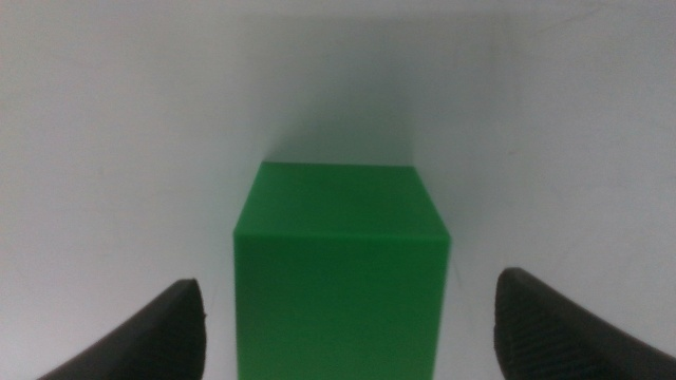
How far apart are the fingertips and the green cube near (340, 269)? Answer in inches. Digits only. 0.6
